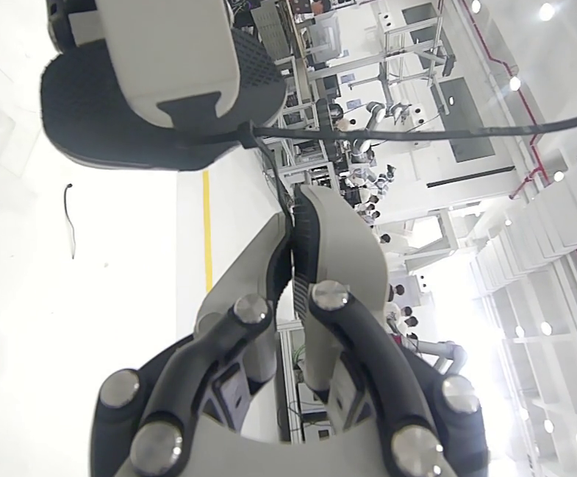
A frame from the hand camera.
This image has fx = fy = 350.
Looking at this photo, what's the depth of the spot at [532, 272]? 5.966 m
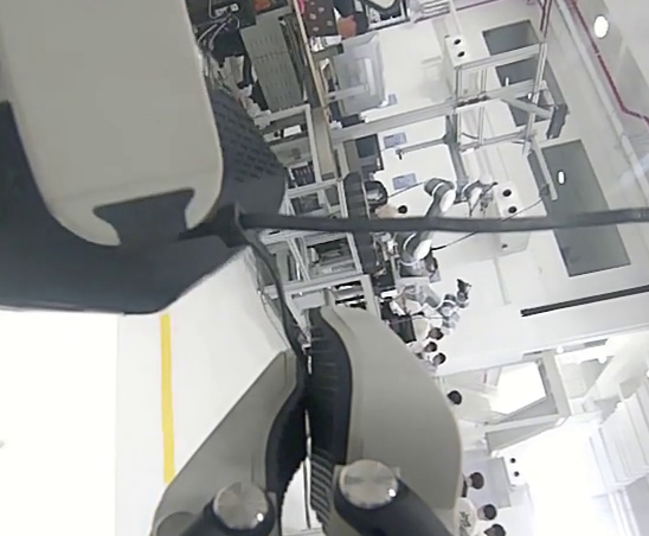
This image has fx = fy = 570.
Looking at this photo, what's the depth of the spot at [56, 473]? 0.519 m
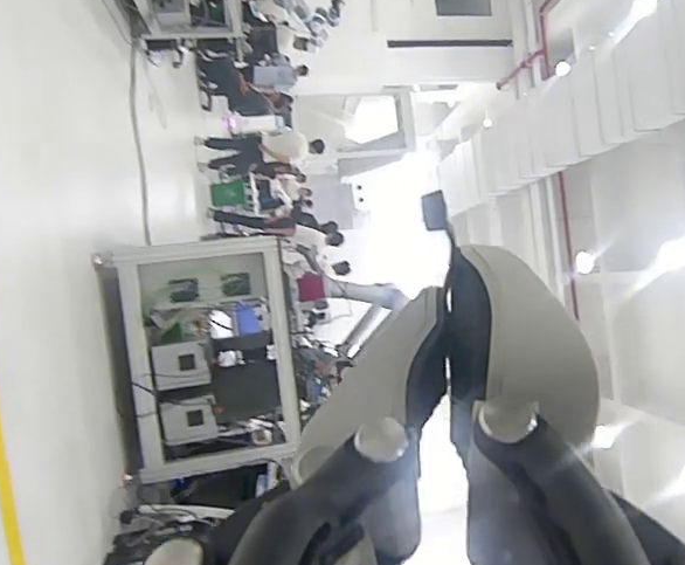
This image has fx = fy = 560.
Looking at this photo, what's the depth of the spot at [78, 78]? 3.150 m
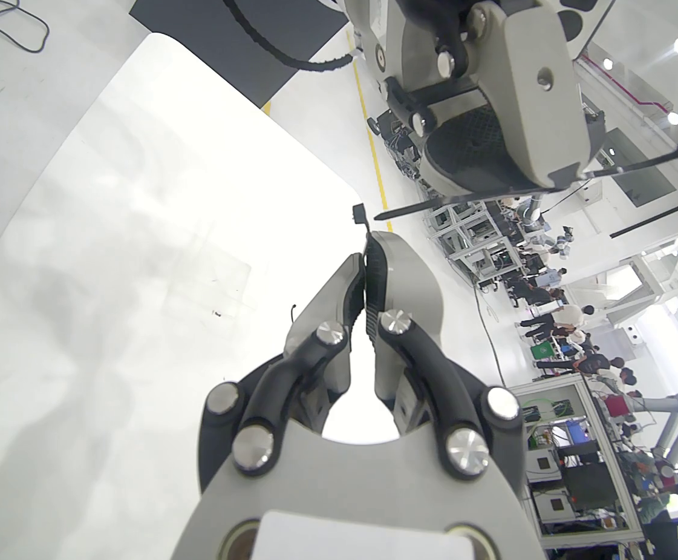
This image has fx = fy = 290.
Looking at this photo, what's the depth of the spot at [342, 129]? 2.982 m
